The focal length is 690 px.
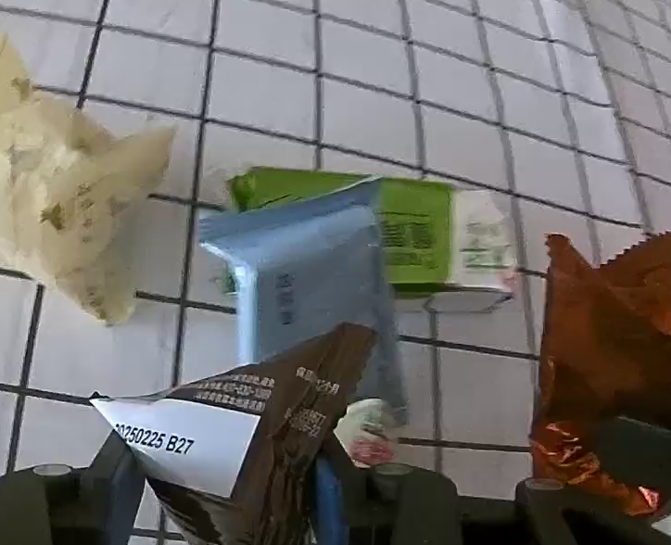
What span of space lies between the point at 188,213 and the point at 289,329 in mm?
65

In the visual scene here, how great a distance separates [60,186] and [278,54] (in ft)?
0.437

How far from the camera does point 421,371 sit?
0.809 ft

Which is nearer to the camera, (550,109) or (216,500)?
(216,500)

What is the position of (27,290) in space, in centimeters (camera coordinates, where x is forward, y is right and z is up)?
(20.3, -9.6, -0.6)

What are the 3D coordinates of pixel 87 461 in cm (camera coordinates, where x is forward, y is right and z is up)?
(19.0, -7.2, -5.6)

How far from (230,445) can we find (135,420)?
0.019 meters

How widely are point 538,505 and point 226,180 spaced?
184mm

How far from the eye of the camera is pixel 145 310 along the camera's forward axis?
0.709 feet

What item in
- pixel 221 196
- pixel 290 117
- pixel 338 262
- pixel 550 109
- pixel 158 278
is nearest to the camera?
pixel 338 262

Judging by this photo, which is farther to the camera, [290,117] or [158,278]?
[290,117]

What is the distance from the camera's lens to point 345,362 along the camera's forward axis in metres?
0.137

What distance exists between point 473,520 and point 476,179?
220 mm

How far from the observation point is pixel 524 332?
10.74 inches

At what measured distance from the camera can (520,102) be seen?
33.2cm

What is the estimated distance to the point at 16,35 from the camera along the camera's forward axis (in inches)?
9.40

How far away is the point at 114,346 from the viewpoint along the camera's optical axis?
0.680 feet

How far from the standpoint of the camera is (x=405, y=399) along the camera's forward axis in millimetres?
232

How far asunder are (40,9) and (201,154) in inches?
3.68

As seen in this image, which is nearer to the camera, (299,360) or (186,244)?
(299,360)

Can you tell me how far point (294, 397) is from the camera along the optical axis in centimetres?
13.0

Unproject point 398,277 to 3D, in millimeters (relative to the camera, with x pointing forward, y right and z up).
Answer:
(236, 22, -2)

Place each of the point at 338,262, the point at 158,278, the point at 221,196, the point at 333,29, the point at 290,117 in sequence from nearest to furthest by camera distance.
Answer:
1. the point at 338,262
2. the point at 158,278
3. the point at 221,196
4. the point at 290,117
5. the point at 333,29
